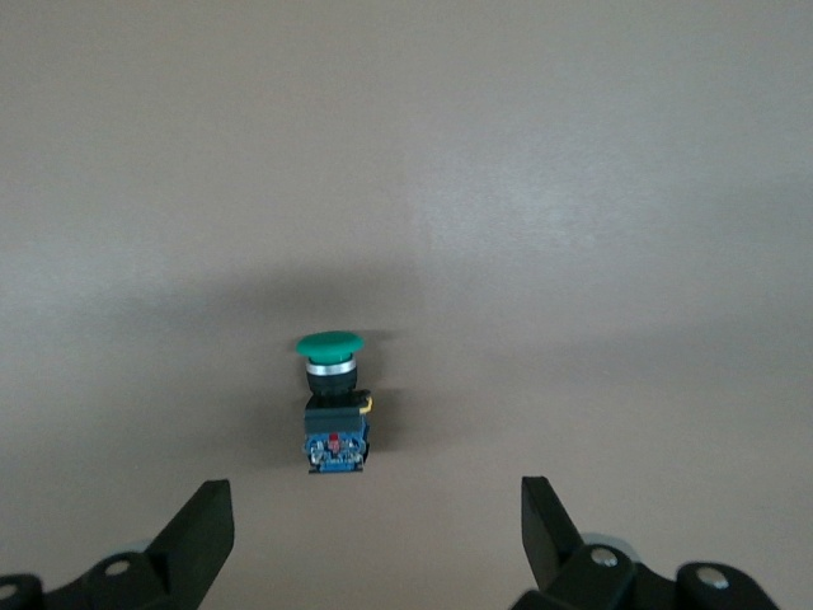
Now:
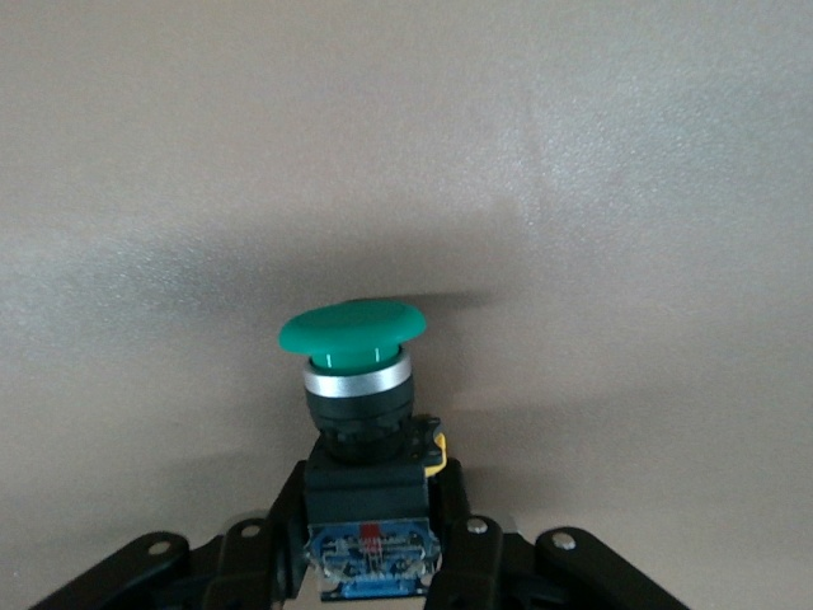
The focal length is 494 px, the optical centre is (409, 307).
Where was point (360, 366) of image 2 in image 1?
[332, 362]
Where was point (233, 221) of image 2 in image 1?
[275, 283]
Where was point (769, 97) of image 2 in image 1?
[532, 251]
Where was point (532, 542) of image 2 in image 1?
[415, 460]
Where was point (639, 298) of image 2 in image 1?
[472, 337]
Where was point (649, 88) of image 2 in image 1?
[480, 241]
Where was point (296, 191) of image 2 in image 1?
[309, 271]
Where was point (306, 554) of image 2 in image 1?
[303, 449]
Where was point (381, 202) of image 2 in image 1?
[351, 281]
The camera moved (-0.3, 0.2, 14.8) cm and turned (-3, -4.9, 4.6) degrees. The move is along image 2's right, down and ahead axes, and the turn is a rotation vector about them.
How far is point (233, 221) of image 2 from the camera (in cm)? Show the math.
Match in image 1: (275, 283)
Lens distortion: small
Corrected for the turn = (275, 283) rotated by (3, 4.9, -4.6) degrees = (317, 267)
Disparity in x = 317 − 233 = 84 px
Pixels from centre = 317 − 409 = -92 px
Depth = (focal length × move right − pixels from centre × move ahead) / disparity = (494 × (-0.3) − (-92) × 14.8) / 84 = (-148.2 − (-1361.6)) / 84 = 1213.4 / 84 = 14.4 cm
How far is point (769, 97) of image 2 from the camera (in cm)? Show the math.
Match in image 1: (532, 251)
Lens distortion: small
Corrected for the turn = (532, 251) rotated by (3, 4.9, -4.6) degrees = (573, 211)
Disparity in x = 573 − 769 = -196 px
Pixels from centre = 573 − 409 = 164 px
Depth = (focal length × move right − pixels from centre × move ahead) / disparity = (494 × (-0.3) − 164 × 14.8) / (-196) = (-148.2 − 2427.2) / (-196) = -2575.4 / (-196) = 13.1 cm
